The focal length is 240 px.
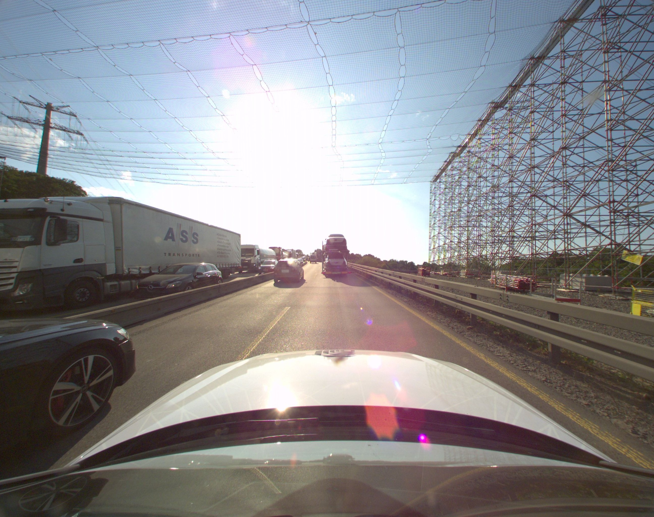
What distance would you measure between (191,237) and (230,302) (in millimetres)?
7865

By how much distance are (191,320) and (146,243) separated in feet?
22.7

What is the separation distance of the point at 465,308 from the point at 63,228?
1136cm

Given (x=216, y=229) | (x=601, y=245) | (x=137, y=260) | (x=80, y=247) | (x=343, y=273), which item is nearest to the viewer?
(x=80, y=247)

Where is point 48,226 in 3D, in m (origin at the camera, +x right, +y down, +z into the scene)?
(-8.38, -0.88, 7.25)

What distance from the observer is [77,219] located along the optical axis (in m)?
8.08

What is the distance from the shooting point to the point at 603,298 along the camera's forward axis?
426 inches

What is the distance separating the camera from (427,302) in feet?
25.7

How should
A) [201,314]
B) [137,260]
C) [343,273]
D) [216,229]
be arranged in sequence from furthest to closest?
1. [343,273]
2. [216,229]
3. [137,260]
4. [201,314]

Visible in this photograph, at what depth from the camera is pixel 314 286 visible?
14.0 m

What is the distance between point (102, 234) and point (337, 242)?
14435 mm

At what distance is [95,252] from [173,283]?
2737mm

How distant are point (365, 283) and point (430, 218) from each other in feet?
106

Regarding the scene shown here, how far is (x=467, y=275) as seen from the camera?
24955mm

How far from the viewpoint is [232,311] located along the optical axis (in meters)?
7.45

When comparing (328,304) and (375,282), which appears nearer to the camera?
(328,304)

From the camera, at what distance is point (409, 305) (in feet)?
26.3

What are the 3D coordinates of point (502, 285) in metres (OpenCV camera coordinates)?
(9.60, 1.57, 13.70)

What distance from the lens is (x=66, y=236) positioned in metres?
7.36

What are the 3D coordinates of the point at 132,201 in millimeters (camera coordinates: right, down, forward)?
(-8352, -2297, 10240)

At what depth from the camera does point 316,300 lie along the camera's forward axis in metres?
9.31

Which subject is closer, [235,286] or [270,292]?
[270,292]

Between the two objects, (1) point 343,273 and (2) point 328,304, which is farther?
(1) point 343,273
